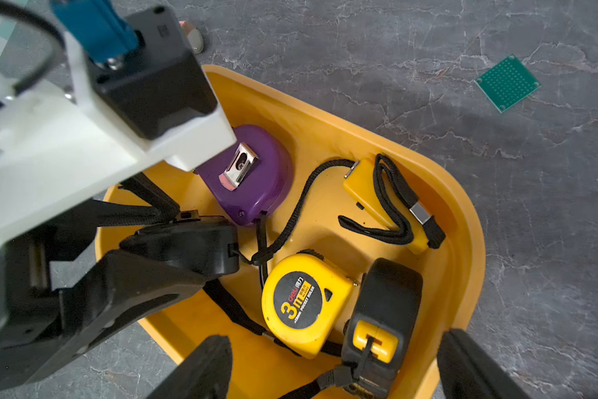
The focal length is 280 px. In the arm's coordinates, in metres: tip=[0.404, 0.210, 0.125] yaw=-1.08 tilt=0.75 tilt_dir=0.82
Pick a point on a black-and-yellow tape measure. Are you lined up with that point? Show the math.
Black-and-yellow tape measure: pixel (381, 322)
Where the gripper would land if lowered straight down: (366, 326)
Error right in the picture ≈ 0.008 m
Error up in the picture ≈ 0.002 m
Picture right, in the arm's axes = (cos(yaw), sin(yaw)) = (cos(-1.08), sin(-1.08)) = (0.471, -0.882)
Picture up, in the arm's axes = (-sin(yaw), cos(yaw)) = (0.882, 0.471)
Move = error right × picture right + error up × picture up = 0.008 × (0.471, -0.882) + 0.002 × (0.882, 0.471) = (0.006, -0.006) m
Goal = tip + move = (0.404, 0.210) + (0.006, -0.006) = (0.410, 0.204) m
Length of the move = √(0.006² + (-0.006)²) = 0.008 m
Lined up (within 0.02 m)? 0.008 < 0.02, so yes
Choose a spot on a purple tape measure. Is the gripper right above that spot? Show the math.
Purple tape measure: pixel (249, 177)
Where the gripper would land if lowered straight down: (366, 326)
Error right in the picture ≈ -0.096 m
Error up in the picture ≈ 0.091 m
Picture right, in the arm's axes = (cos(yaw), sin(yaw)) = (cos(-1.08), sin(-1.08)) = (0.471, -0.882)
Picture up, in the arm's axes = (-sin(yaw), cos(yaw)) = (0.882, 0.471)
Move = error right × picture right + error up × picture up = -0.096 × (0.471, -0.882) + 0.091 × (0.882, 0.471) = (0.035, 0.128) m
Goal = tip + move = (0.404, 0.210) + (0.035, 0.128) = (0.439, 0.338) m
Length of the move = √(0.035² + 0.128²) = 0.133 m
Lined up (within 0.02 m)? 0.133 ≥ 0.02, so no
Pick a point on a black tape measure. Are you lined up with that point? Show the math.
Black tape measure: pixel (185, 243)
Where the gripper would land if lowered straight down: (366, 326)
Error right in the picture ≈ -0.129 m
Error up in the picture ≈ 0.042 m
Picture right, in the arm's axes = (cos(yaw), sin(yaw)) = (cos(-1.08), sin(-1.08)) = (0.471, -0.882)
Picture up, in the arm's axes = (-sin(yaw), cos(yaw)) = (0.882, 0.471)
Move = error right × picture right + error up × picture up = -0.129 × (0.471, -0.882) + 0.042 × (0.882, 0.471) = (-0.024, 0.134) m
Goal = tip + move = (0.404, 0.210) + (-0.024, 0.134) = (0.380, 0.344) m
Length of the move = √((-0.024)² + 0.134²) = 0.136 m
Lined up (within 0.02 m)? 0.136 ≥ 0.02, so no
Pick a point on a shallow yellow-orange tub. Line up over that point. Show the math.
Shallow yellow-orange tub: pixel (469, 221)
Where the gripper would land if lowered straight down: (366, 326)
Error right in the picture ≈ 0.052 m
Error up in the picture ≈ 0.049 m
Picture right, in the arm's axes = (cos(yaw), sin(yaw)) = (cos(-1.08), sin(-1.08)) = (0.471, -0.882)
Picture up, in the arm's axes = (-sin(yaw), cos(yaw)) = (0.882, 0.471)
Move = error right × picture right + error up × picture up = 0.052 × (0.471, -0.882) + 0.049 × (0.882, 0.471) = (0.068, -0.023) m
Goal = tip + move = (0.404, 0.210) + (0.068, -0.023) = (0.472, 0.187) m
Length of the move = √(0.068² + (-0.023)²) = 0.072 m
Lined up before the move (within 0.02 m)? 0.072 ≥ 0.02, so no
